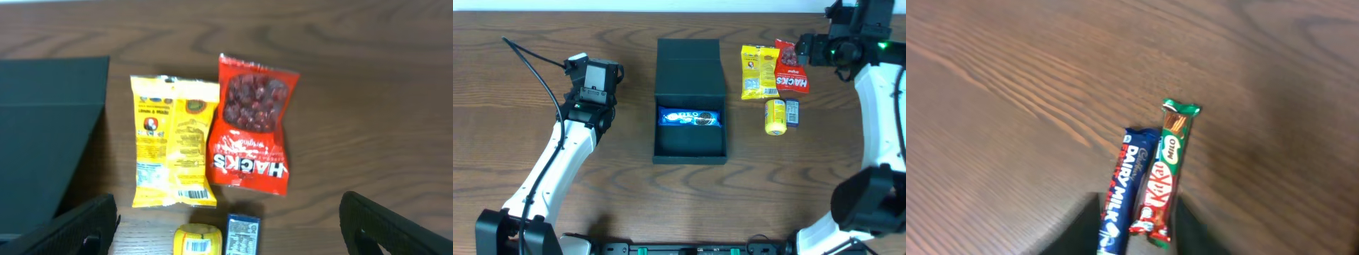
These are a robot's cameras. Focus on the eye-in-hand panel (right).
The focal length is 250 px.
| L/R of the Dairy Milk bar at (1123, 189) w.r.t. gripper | Left. |
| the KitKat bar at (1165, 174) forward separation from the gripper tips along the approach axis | 4.7 inches. |
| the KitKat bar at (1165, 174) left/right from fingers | Right by 1.2 inches. |
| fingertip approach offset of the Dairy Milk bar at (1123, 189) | 4.3 inches. |
